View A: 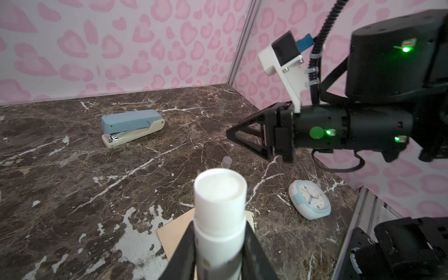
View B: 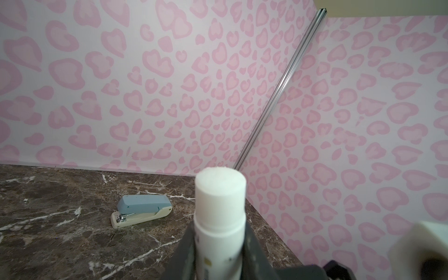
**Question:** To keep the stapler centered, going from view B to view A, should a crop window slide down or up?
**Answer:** up

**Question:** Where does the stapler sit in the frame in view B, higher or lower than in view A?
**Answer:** lower

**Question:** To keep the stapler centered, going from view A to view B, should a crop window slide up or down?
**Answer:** down

